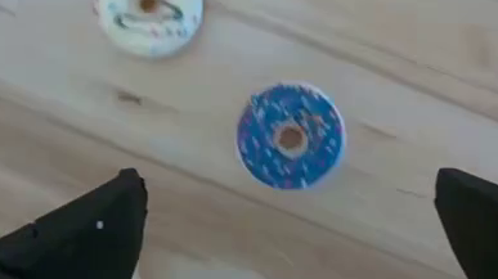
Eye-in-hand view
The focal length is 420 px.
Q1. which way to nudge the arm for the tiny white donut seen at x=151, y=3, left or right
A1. Left

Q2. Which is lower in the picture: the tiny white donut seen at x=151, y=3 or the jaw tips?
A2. The jaw tips

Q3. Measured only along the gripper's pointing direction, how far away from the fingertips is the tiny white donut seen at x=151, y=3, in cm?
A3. About 9.5 centimeters

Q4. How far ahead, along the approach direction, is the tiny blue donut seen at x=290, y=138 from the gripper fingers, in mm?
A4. About 72 millimeters

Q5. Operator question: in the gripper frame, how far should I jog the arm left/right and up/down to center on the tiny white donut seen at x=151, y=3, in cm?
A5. 5.6 centimeters to the left; 3.6 centimeters up

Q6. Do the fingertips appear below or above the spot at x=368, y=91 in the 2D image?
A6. Below

